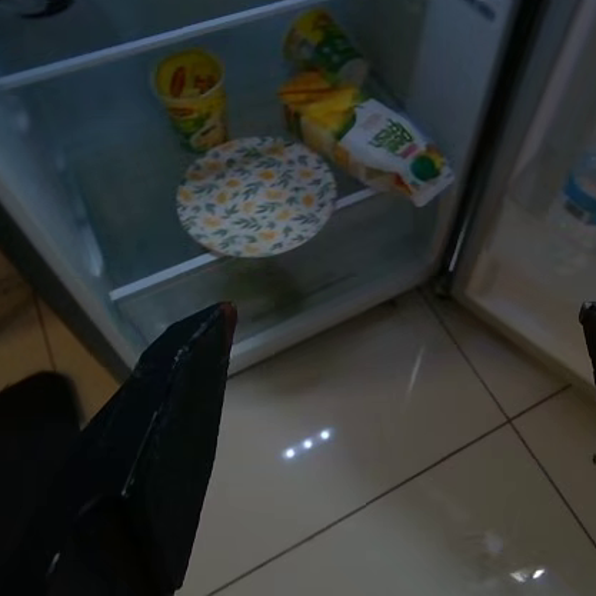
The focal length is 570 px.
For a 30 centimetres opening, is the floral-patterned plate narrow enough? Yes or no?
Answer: yes
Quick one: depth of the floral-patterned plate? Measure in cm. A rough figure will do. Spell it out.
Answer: fifty-five centimetres
